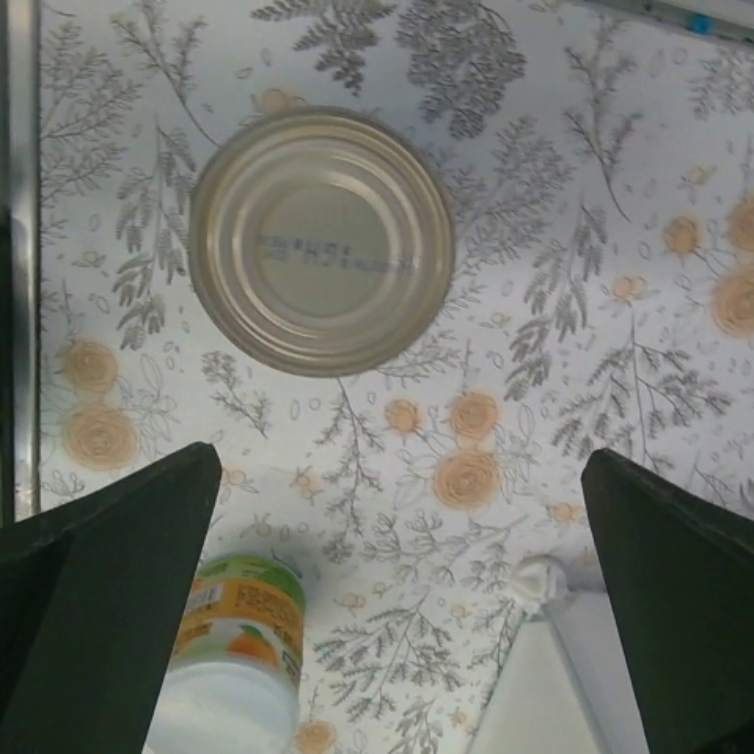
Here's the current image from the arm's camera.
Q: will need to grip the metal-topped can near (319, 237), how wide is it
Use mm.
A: Somewhere near 82 mm.
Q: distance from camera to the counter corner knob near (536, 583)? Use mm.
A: The camera is 371 mm from the counter corner knob near (536, 583).
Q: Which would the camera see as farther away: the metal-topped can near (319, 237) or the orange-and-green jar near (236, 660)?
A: The orange-and-green jar, I'd say.
